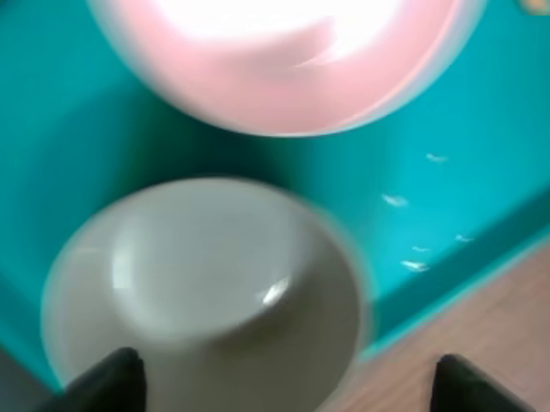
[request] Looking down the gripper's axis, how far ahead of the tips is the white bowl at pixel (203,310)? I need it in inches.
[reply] about 4.7 in
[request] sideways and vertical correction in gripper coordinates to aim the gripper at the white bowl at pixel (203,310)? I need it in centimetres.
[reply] left 4.0 cm and down 8.1 cm
